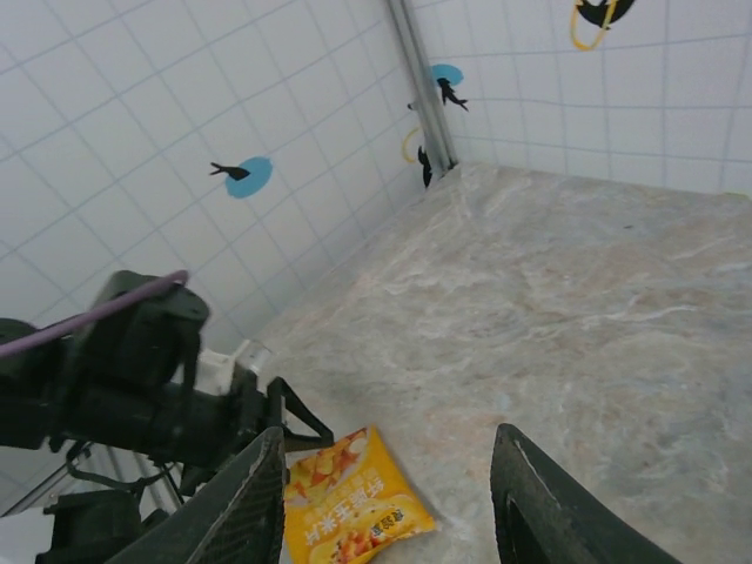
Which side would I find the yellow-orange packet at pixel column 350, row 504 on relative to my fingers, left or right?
left
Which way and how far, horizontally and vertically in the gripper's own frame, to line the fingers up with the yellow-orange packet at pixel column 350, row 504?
left by 0.033 m, then down by 0.305 m
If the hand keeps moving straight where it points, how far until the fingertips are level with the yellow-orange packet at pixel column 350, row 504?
0.227 m
